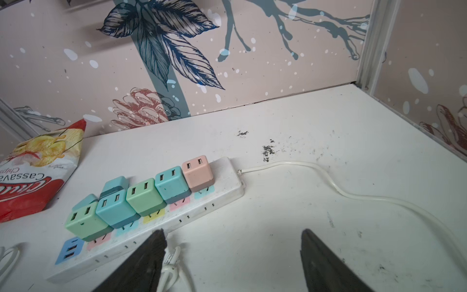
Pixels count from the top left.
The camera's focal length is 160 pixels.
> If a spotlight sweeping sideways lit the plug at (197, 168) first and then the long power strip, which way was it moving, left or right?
Left
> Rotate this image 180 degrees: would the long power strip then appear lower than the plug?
No
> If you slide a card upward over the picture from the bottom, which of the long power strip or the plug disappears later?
The plug
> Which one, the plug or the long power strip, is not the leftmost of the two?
The plug
